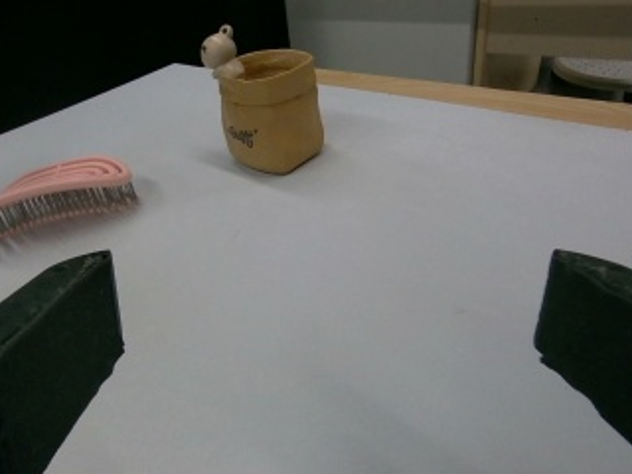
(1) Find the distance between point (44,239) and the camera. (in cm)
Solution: 31.3
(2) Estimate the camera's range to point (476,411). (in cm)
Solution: 17.3
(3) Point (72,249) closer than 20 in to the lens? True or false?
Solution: True
